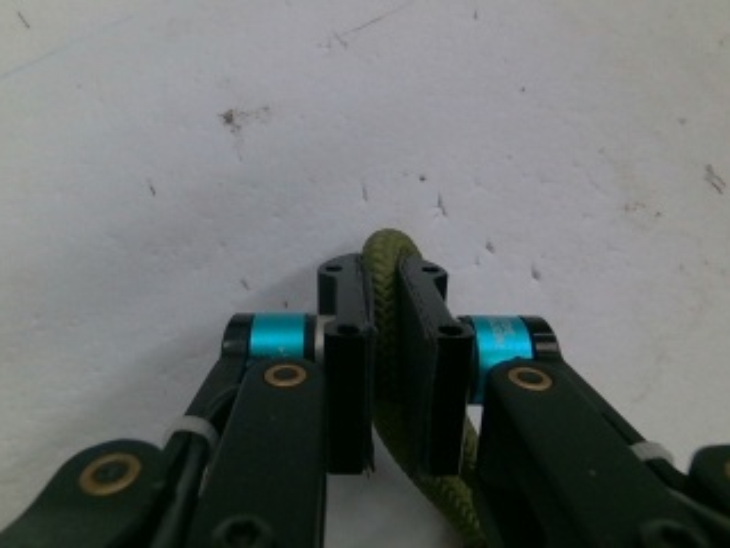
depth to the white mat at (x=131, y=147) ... 11.8 cm
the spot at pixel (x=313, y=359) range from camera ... 7.9 cm
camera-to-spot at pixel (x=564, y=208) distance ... 14.3 cm
